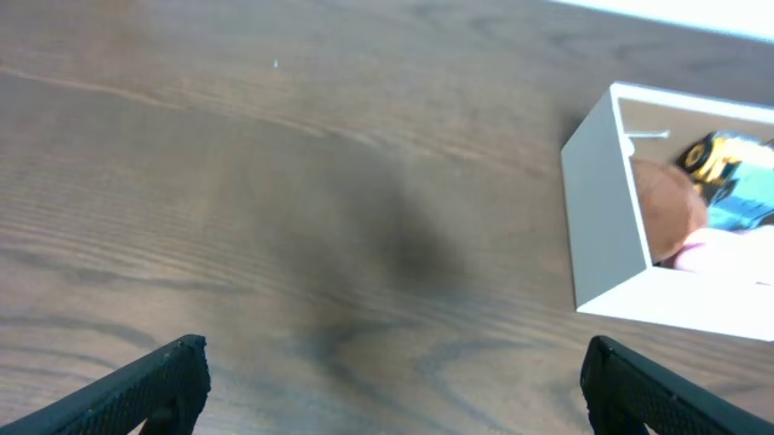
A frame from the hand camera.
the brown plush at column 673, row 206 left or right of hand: right
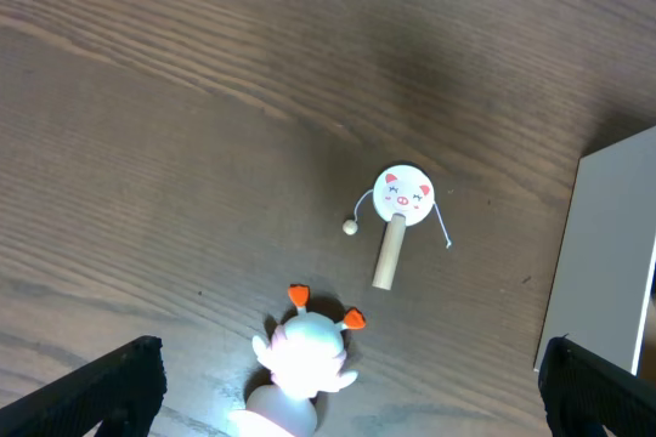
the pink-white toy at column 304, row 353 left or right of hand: left
